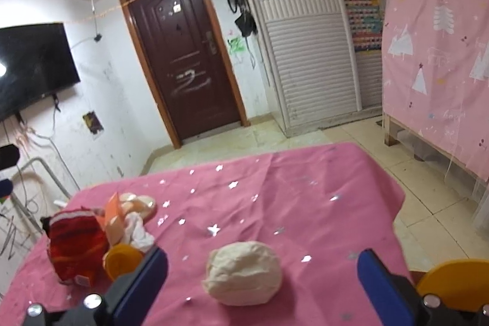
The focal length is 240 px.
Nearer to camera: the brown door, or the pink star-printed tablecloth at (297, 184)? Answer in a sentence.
Weighing the brown door against the pink star-printed tablecloth for camera distance, the nearer is the pink star-printed tablecloth.
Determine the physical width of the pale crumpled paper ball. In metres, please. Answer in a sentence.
The physical width of the pale crumpled paper ball comes out to 0.054 m.
